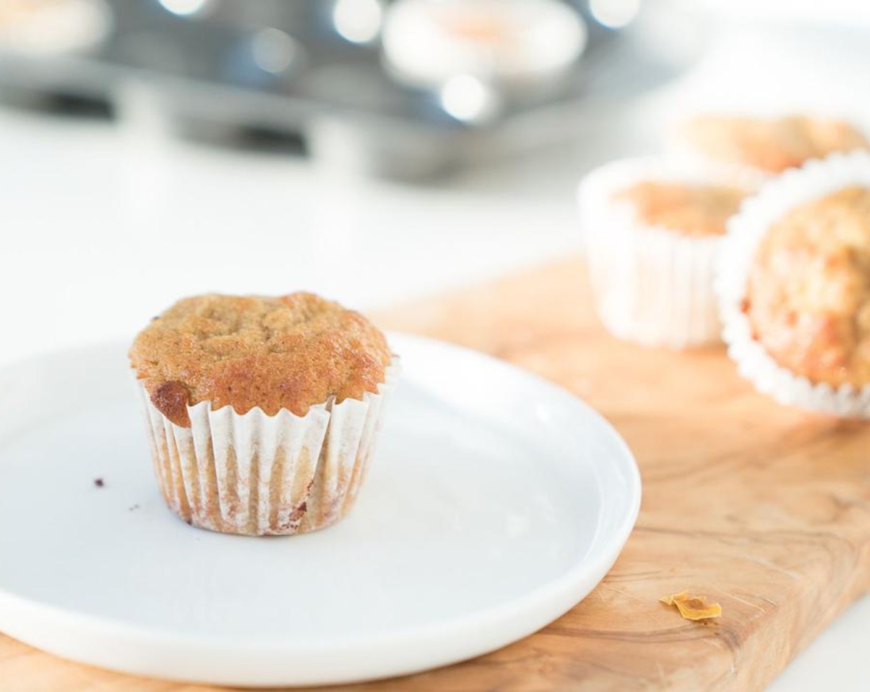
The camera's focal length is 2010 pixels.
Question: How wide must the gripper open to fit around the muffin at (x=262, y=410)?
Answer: My estimate is 61mm.

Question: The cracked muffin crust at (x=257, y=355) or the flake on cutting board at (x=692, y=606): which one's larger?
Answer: the cracked muffin crust

